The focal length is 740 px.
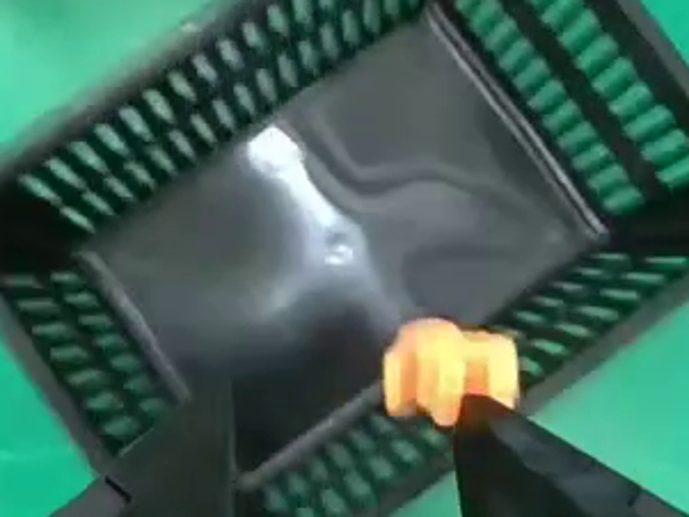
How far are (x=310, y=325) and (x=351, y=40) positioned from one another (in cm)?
7.7

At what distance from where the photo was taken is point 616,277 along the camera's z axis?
0.182 meters

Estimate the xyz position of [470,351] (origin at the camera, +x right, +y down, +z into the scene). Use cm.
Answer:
(1.8, 1.4, 11.3)

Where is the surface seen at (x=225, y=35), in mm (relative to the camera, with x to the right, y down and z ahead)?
(-26, -49, 164)

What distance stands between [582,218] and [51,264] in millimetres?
141

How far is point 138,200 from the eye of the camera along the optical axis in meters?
0.198

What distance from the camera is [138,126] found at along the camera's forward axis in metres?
0.170

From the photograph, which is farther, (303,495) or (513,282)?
(513,282)

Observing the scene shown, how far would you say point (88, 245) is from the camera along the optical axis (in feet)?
0.651

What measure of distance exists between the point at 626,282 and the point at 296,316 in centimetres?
8.3

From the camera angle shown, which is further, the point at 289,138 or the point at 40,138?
the point at 289,138

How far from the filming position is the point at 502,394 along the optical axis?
4.40 inches

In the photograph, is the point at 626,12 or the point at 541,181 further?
the point at 541,181

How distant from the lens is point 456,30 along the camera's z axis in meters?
0.212

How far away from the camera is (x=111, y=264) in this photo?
0.662 ft

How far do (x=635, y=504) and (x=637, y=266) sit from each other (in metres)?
0.118

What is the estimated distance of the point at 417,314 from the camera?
0.673ft

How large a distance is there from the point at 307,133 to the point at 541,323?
8.0 cm

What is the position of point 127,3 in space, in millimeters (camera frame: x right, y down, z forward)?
(-63, -74, 215)

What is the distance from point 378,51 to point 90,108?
8.8 cm

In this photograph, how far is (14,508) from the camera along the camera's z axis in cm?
19.7
